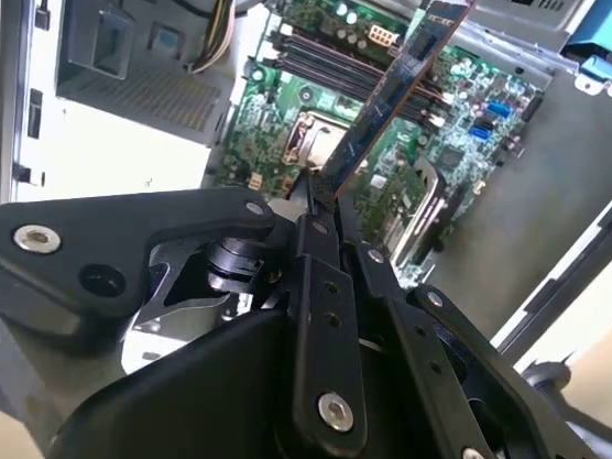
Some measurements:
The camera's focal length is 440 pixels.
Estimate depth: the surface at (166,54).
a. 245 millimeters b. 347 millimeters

b. 347 millimeters

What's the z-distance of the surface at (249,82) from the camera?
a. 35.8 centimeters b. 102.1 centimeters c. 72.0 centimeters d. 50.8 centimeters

a. 35.8 centimeters

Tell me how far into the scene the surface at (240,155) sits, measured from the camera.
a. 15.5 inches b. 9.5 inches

a. 15.5 inches

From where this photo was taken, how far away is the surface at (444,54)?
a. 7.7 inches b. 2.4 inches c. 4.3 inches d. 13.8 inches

d. 13.8 inches

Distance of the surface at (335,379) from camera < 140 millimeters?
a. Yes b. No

a. Yes

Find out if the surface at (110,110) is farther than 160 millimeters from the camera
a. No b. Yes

b. Yes

